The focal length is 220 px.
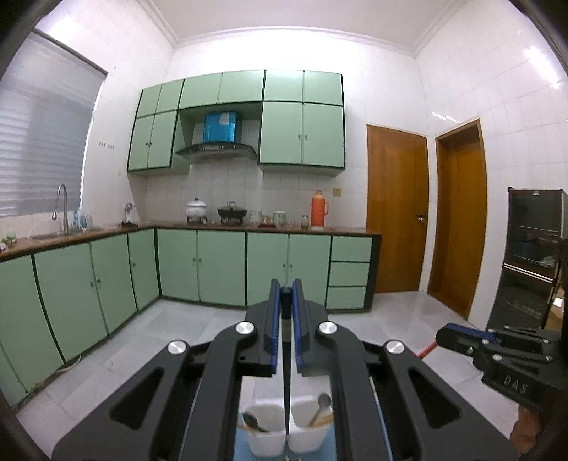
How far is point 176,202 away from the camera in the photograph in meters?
2.38

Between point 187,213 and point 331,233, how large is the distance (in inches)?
55.90

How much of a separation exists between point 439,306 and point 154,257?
3.08 m

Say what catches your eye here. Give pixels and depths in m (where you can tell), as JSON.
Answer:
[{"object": "sink tap", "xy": [65, 204]}, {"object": "dark cabinet", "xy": [532, 255]}, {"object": "orange flask", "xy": [317, 208], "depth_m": 1.889}, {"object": "black chopstick", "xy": [286, 383]}, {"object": "white two-compartment holder", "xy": [281, 434]}]

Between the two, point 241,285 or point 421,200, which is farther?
point 421,200

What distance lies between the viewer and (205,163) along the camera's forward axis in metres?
2.32

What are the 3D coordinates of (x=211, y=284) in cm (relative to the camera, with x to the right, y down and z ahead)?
(-68.5, 48.2, 192.2)

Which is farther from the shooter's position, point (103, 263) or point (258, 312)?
point (103, 263)

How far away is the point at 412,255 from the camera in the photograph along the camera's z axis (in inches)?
94.56

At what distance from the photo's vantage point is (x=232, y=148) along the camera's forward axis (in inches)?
72.82

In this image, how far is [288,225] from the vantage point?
2079 mm

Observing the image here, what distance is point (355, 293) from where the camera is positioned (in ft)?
6.21

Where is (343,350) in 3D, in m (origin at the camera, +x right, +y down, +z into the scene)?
(0.020, 0.041, 0.065)

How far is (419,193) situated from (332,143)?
4.491 ft

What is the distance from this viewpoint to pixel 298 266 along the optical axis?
1.88 metres

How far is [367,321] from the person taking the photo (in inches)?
69.03

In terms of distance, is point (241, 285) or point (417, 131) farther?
point (417, 131)

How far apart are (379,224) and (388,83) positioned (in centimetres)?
191.3
